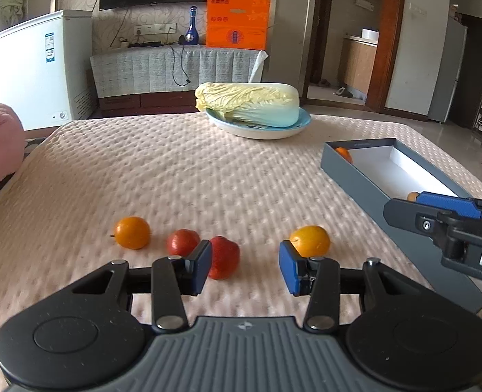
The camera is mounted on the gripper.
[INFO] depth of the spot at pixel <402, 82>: 2171 millimetres.
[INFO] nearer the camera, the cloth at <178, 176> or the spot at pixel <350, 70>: The cloth at <178, 176>.
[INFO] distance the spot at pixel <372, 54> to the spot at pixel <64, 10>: 3045 millimetres.
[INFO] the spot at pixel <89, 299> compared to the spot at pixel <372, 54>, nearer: The spot at pixel <89, 299>.
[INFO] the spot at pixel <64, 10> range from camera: 932 millimetres.
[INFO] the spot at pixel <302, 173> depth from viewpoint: 354 millimetres.
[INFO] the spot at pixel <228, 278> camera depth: 209 millimetres.
